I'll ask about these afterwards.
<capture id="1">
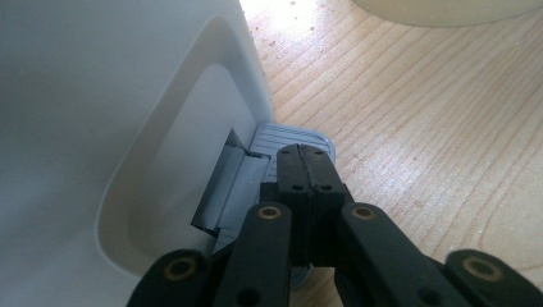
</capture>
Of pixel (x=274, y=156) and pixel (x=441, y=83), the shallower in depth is pixel (x=274, y=156).
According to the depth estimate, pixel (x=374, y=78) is 14.2cm from the camera.
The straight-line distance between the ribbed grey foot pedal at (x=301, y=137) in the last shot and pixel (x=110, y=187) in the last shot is 7.3cm.
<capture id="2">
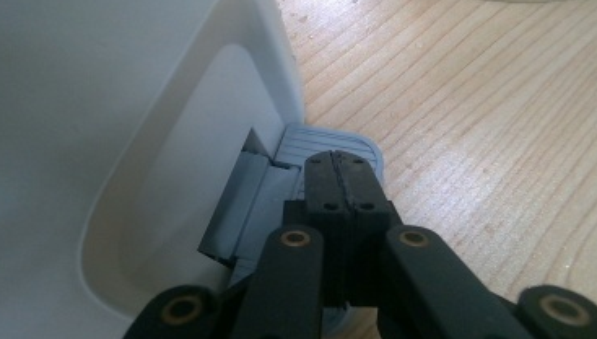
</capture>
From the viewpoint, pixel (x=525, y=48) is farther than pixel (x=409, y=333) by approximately 7.1cm.
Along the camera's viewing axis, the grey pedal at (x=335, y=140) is 11.4cm out.
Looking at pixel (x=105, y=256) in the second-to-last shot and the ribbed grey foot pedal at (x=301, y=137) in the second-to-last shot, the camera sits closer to pixel (x=105, y=256) in the second-to-last shot.
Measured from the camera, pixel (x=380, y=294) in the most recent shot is 7.8cm away.
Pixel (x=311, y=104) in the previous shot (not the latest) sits 14.5cm from the camera.
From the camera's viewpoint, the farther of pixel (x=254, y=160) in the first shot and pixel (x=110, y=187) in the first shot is pixel (x=254, y=160) in the first shot.
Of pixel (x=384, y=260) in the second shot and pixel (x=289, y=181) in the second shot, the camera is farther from pixel (x=289, y=181) in the second shot.
